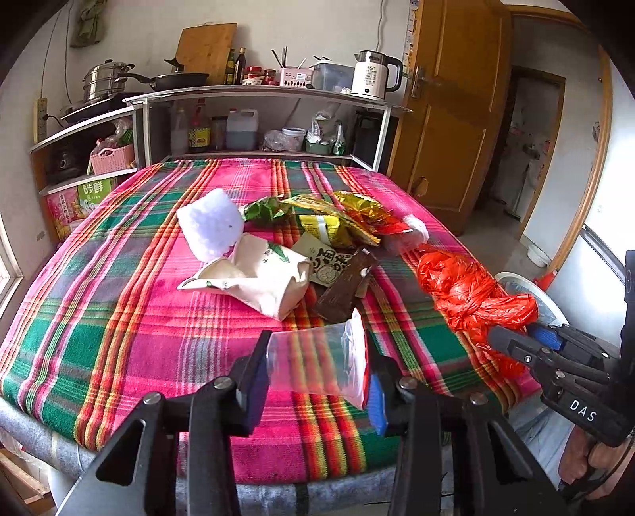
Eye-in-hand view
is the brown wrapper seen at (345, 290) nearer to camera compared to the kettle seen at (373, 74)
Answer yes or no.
Yes.
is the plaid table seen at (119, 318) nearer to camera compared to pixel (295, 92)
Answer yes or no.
Yes.
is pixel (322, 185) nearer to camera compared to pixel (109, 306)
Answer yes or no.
No.
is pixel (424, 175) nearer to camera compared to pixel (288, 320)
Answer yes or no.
No.
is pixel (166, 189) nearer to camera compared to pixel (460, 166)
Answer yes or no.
Yes.
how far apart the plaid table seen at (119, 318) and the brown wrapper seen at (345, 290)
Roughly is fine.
7 inches.
